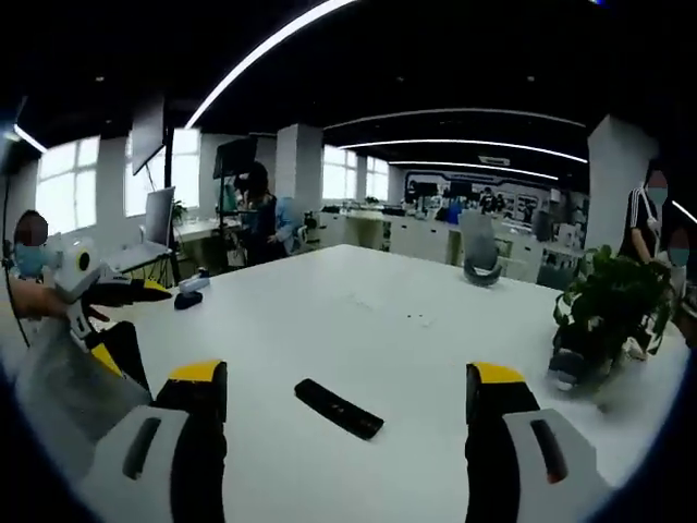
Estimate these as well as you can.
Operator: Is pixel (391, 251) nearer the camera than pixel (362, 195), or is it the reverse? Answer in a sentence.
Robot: Pixel (391, 251) is closest.
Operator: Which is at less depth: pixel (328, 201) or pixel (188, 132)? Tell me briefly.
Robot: Pixel (188, 132).
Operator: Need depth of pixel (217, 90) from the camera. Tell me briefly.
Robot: Roughly 2.05 m from the viewpoint.
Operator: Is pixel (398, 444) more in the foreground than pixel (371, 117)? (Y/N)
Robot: Y
